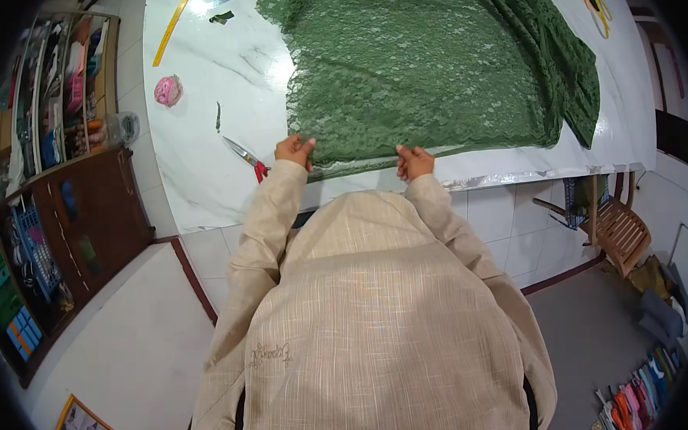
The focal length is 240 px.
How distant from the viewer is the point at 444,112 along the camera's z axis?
1.585 feet

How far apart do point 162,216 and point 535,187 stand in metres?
2.67

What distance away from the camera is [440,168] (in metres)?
0.55

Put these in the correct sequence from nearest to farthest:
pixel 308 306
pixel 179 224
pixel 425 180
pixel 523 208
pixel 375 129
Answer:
pixel 308 306
pixel 425 180
pixel 375 129
pixel 179 224
pixel 523 208

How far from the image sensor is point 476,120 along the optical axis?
487 mm

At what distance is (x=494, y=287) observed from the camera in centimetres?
30.7

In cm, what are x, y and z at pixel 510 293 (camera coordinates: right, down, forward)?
(24.2, 11.2, 27.8)

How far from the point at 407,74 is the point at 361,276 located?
45.2cm

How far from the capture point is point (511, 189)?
1.23 meters

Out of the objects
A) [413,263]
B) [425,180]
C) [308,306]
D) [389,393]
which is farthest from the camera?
[425,180]

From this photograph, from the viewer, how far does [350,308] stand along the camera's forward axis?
0.658ft

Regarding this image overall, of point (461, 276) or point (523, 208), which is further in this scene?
point (523, 208)

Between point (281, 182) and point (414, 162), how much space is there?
0.25 metres

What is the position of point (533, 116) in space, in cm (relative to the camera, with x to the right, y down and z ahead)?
(51.6, -27.6, 47.0)

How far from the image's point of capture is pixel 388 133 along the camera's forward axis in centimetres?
49.8

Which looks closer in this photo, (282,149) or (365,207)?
(365,207)

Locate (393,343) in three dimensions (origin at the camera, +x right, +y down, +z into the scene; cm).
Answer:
(4.2, 10.9, 18.2)

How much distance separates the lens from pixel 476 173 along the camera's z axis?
53.9cm

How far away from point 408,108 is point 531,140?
14.54 inches

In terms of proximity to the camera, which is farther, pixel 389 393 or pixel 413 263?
pixel 413 263

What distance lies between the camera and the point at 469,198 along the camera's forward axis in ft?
4.35

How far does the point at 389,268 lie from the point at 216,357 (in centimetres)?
20.5

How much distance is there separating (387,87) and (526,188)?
1399 mm
